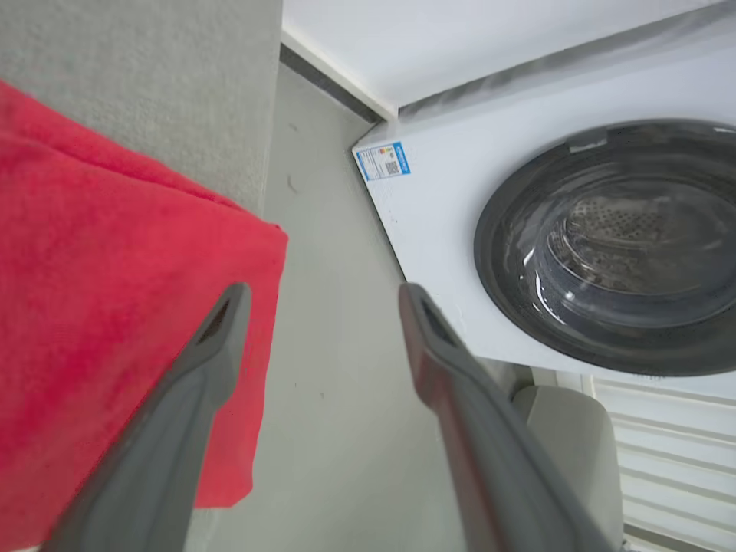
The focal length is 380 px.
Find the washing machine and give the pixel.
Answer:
[632,245]

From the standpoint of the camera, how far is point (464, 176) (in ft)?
2.31

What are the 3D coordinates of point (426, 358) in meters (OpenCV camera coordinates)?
(0.013, 0.018, 0.087)

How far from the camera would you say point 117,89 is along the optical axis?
5.64 inches

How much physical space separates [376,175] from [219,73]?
0.58 metres

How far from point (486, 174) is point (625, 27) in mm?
286

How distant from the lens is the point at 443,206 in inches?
29.94

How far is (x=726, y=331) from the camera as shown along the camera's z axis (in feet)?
2.06

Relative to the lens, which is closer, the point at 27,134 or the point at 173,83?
the point at 27,134

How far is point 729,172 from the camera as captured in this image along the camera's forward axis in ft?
1.75

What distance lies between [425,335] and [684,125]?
65.0 cm

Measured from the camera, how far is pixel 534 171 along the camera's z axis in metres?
0.64

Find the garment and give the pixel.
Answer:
(19,268)

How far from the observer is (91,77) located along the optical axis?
13.4 centimetres

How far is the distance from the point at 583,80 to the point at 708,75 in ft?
0.47

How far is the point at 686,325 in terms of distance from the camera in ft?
2.19

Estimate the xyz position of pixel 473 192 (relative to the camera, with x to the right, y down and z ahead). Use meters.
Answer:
(0.191, -0.154, 0.721)

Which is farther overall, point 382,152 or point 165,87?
point 382,152

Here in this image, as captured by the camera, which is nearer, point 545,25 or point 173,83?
point 173,83
